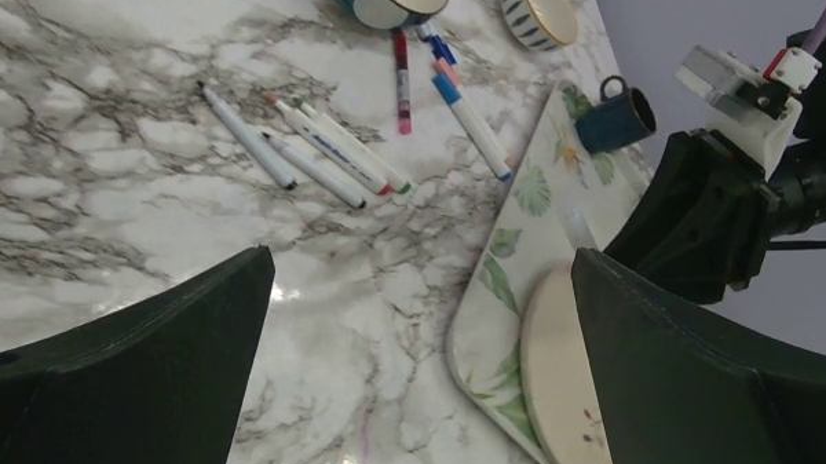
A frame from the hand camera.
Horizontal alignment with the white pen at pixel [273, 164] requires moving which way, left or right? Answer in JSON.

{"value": "left"}

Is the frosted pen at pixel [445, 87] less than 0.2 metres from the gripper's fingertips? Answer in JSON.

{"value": false}

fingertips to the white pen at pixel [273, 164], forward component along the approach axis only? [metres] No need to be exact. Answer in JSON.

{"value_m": 0.16}

